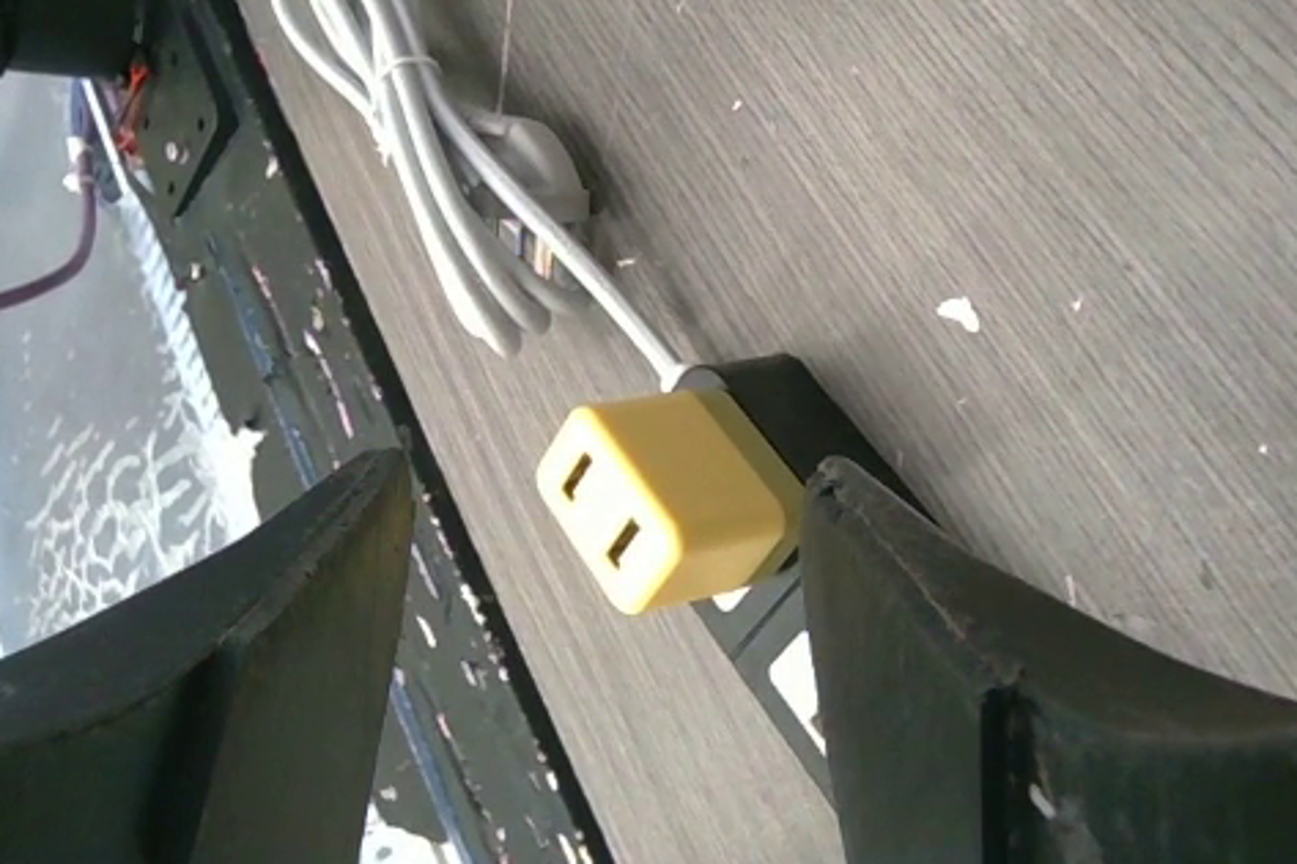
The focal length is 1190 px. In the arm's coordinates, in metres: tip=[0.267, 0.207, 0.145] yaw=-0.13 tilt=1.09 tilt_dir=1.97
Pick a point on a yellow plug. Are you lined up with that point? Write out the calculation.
Yellow plug: pixel (673, 492)
Going straight down, the gripper lands at: (1058, 421)
Offset right in the image ≈ -0.049 m
Offset up in the image ≈ -0.012 m
Image right, in the arm's axes = (cos(yaw), sin(yaw)) = (cos(-0.13), sin(-0.13)) = (0.992, -0.130)
Image up, in the arm's axes = (-sin(yaw), cos(yaw)) = (0.130, 0.992)
Move = offset right × image right + offset up × image up = -0.049 × (0.992, -0.130) + (-0.012) × (0.130, 0.992) = (-0.050, -0.006) m
New position = tip + move = (0.267, 0.207) + (-0.050, -0.006) = (0.217, 0.201) m
Length of the move = √((-0.050)² + (-0.006)²) = 0.050 m
Lined up (within 0.02 m)? 0.050 ≥ 0.02, so no
